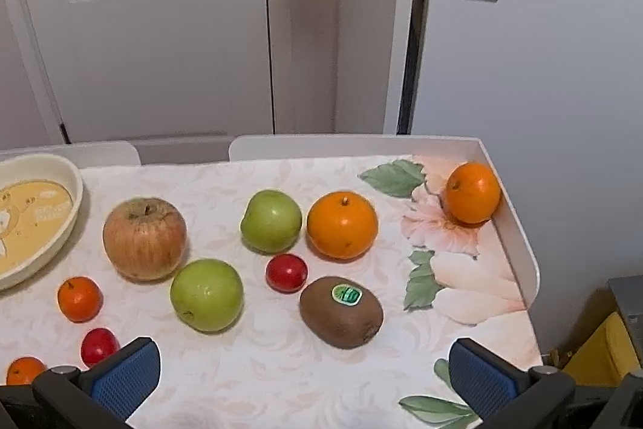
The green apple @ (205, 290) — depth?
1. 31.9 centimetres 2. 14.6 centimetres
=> 1
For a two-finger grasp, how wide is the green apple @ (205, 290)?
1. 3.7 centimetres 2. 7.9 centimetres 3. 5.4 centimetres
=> 3
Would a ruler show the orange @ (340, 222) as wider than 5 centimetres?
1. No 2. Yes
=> 2
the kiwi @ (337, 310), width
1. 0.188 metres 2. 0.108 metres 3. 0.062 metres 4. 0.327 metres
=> 3
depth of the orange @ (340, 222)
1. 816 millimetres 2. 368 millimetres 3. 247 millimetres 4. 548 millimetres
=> 2
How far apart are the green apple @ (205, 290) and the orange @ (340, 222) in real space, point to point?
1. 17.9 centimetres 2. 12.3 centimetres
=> 2
